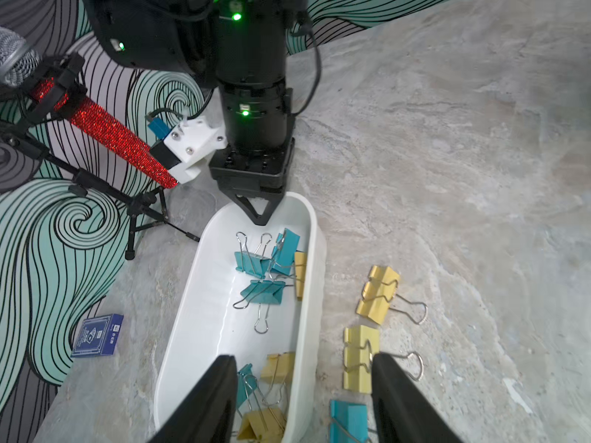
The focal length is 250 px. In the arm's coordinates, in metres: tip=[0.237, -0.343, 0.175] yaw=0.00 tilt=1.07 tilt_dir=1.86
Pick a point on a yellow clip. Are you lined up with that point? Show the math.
Yellow clip: pixel (360, 336)
Going straight down, the gripper lands at: (389, 375)
Offset right in the image ≈ -0.015 m
Offset up in the image ≈ 0.029 m
Image right, in the arm's axes = (cos(yaw), sin(yaw)) = (cos(0.00), sin(0.00)) = (1.000, 0.000)
Image up, in the arm's axes = (-sin(yaw), cos(yaw)) = (0.000, 1.000)
Move = offset right × image right + offset up × image up = -0.015 × (1.000, 0.000) + 0.029 × (0.000, 1.000) = (-0.015, 0.029) m
Goal = tip + move = (0.237, -0.343) + (-0.015, 0.029) = (0.222, -0.314) m
Distance to move = √((-0.015)² + 0.029²) = 0.033 m
Lined up (within 0.02 m)? 0.033 ≥ 0.02, so no
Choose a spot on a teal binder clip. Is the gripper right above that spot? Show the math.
Teal binder clip: pixel (350, 429)
Going straight down, the gripper lands at: (389, 375)
Offset right in the image ≈ -0.033 m
Offset up in the image ≈ -0.036 m
Image right, in the arm's axes = (cos(yaw), sin(yaw)) = (cos(0.00), sin(0.00)) = (1.000, 0.000)
Image up, in the arm's axes = (-sin(yaw), cos(yaw)) = (0.000, 1.000)
Move = offset right × image right + offset up × image up = -0.033 × (1.000, 0.000) + (-0.036) × (0.000, 1.000) = (-0.033, -0.036) m
Goal = tip + move = (0.237, -0.343) + (-0.033, -0.036) = (0.204, -0.379) m
Distance to move = √((-0.033)² + (-0.036)²) = 0.049 m
Lined up (within 0.02 m)? 0.049 ≥ 0.02, so no
